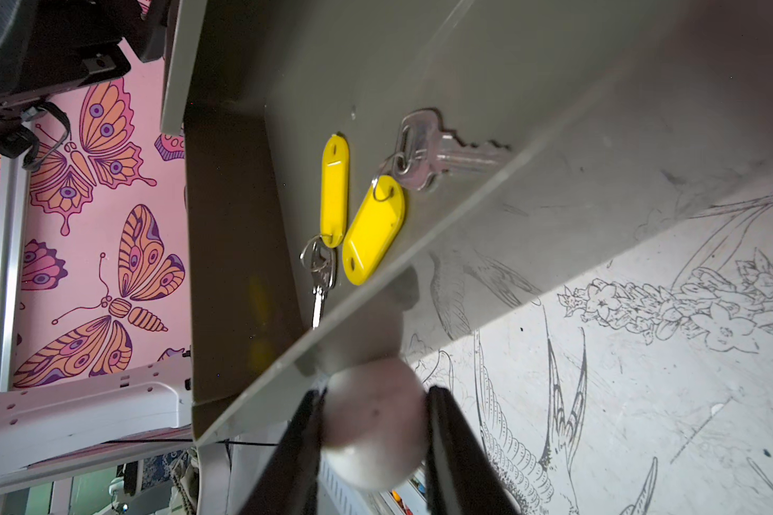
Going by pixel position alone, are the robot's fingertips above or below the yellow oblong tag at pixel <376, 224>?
below
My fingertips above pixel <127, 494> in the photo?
yes
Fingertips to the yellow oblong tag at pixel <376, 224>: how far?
0.060 meters
